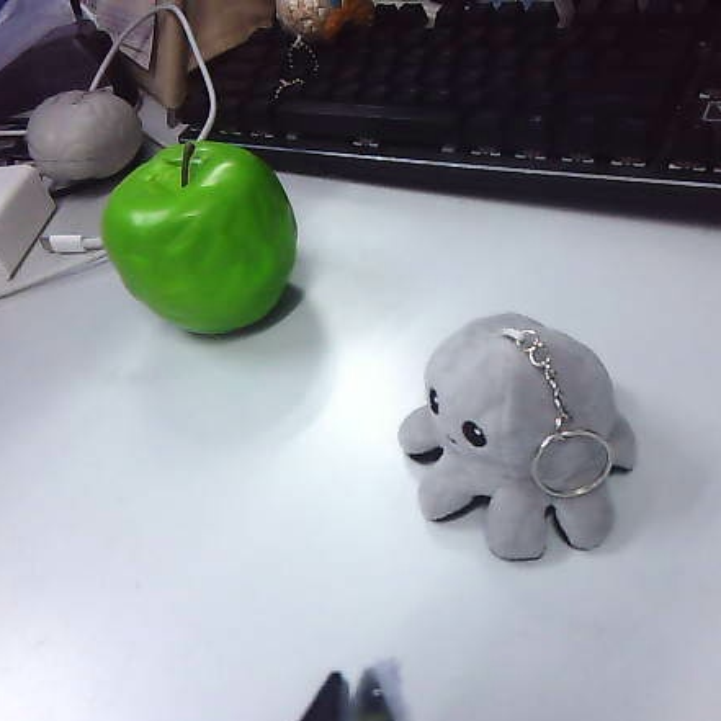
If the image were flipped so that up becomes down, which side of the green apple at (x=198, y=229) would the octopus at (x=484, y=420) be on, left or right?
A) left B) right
B
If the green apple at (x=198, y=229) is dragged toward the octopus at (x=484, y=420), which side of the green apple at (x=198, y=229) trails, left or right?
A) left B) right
A
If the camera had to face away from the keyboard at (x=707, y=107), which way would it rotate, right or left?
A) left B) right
A
